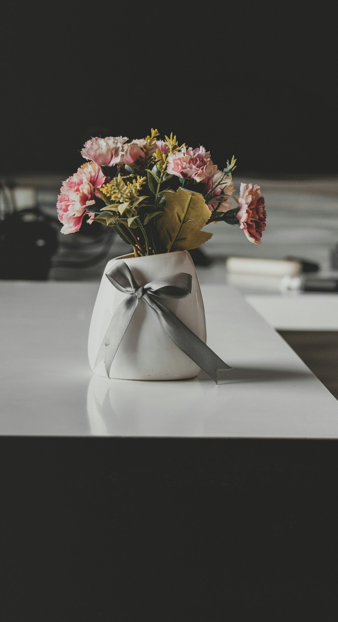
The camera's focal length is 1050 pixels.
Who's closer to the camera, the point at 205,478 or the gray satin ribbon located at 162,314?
point at 205,478
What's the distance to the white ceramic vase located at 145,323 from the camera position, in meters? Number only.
0.89
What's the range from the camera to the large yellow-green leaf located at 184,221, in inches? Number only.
35
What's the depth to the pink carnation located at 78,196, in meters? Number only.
0.87
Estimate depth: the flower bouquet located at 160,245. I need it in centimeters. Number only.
92
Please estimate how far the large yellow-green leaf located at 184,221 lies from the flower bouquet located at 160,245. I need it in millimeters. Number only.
38
